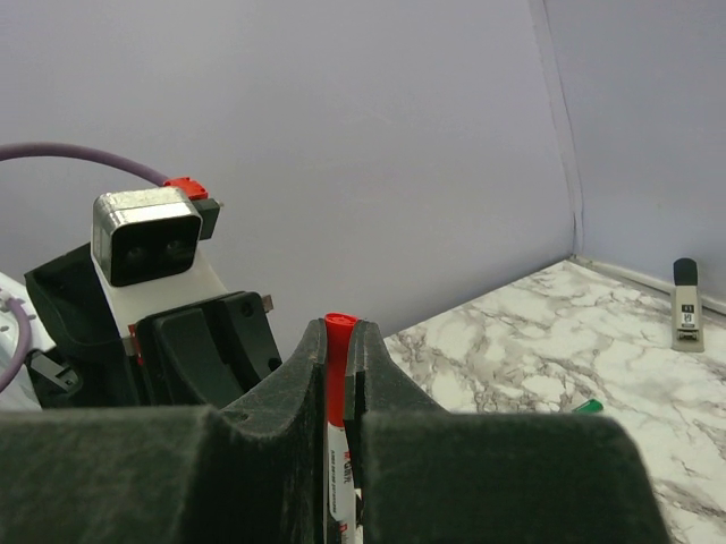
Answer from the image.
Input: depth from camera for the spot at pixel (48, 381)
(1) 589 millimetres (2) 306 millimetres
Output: 2
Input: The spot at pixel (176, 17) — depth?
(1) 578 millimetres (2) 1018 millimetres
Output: 1
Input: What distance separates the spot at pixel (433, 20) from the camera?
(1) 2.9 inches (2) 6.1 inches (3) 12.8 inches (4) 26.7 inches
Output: 4
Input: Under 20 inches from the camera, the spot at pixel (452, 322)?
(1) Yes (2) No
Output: 2
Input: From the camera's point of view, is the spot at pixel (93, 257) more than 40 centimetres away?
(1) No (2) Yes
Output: 1
